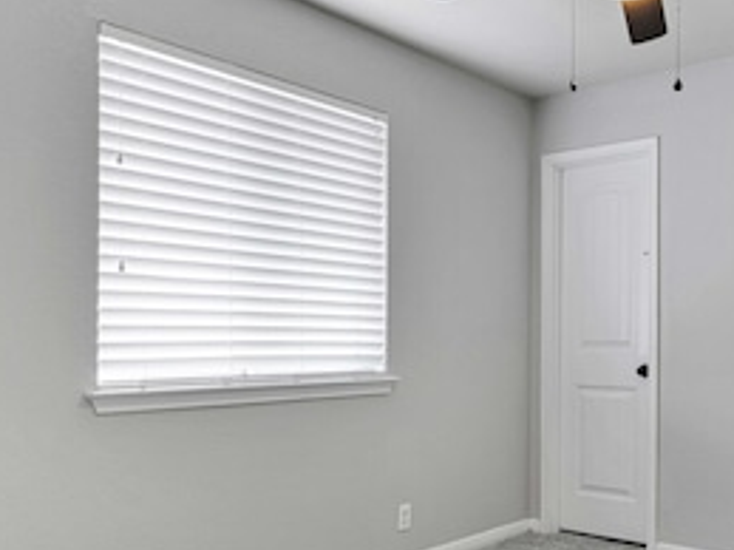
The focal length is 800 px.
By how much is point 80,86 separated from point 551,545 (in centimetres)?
291

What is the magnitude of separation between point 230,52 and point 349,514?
6.30 feet

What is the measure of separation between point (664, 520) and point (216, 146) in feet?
8.66

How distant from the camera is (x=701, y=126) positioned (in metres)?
3.71

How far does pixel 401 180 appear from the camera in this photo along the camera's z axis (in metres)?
3.85

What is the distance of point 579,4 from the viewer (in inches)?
126

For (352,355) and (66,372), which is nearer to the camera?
(66,372)

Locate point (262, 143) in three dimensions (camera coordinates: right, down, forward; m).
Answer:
(-0.36, -0.50, 3.40)

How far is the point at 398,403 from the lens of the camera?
3759 millimetres

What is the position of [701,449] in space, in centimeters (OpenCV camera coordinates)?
(162, 85, 357)

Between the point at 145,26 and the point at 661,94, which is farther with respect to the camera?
the point at 661,94

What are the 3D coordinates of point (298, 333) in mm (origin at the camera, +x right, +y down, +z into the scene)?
(-246, 252, 3461)

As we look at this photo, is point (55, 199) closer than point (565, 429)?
Yes

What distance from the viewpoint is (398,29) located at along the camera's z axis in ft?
12.2

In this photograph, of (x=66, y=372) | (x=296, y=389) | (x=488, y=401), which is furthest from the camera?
(x=488, y=401)

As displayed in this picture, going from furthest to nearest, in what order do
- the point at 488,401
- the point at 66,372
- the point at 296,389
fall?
the point at 488,401, the point at 296,389, the point at 66,372

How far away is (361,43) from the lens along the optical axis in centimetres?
374

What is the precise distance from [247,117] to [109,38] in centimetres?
54

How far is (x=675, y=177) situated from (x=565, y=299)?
0.94 meters

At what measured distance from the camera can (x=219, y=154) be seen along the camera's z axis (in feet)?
10.7

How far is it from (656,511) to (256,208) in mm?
2352

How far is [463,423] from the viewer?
405 centimetres

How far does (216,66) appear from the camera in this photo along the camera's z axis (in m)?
3.25
